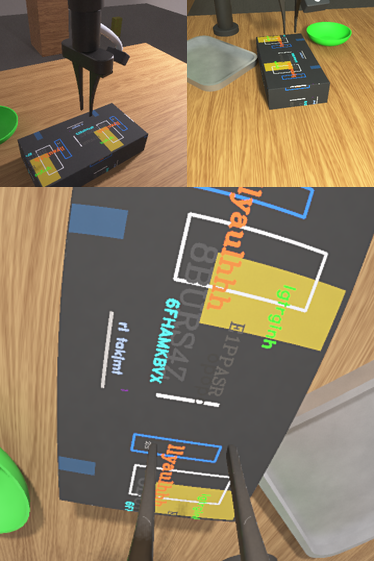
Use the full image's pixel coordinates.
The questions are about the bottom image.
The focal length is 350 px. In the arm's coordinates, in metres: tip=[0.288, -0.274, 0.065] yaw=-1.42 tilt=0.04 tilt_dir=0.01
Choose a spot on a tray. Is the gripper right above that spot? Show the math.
Tray: at (366, 452)
Spot straight below the gripper: (184, 359)
Error right in the image: about 0.182 m
Error up in the image: about -0.120 m
Image right, in the arm's axes = (cos(yaw), sin(yaw)) = (cos(-1.42), sin(-1.42)) = (0.150, -0.989)
Image up, in the arm's axes = (-sin(yaw), cos(yaw)) = (0.989, 0.150)
Move = error right * image right + error up * image up = 0.182 * (0.150, -0.989) + (-0.120) * (0.989, 0.150) = (-0.091, -0.198) m
New position = tip + move = (0.288, -0.274) + (-0.091, -0.198) = (0.197, -0.472) m
Distance to move = sqrt((-0.091)^2 + (-0.198)^2) = 0.218 m
Lined up (within 0.02 m)? 0.218 >= 0.02, so no
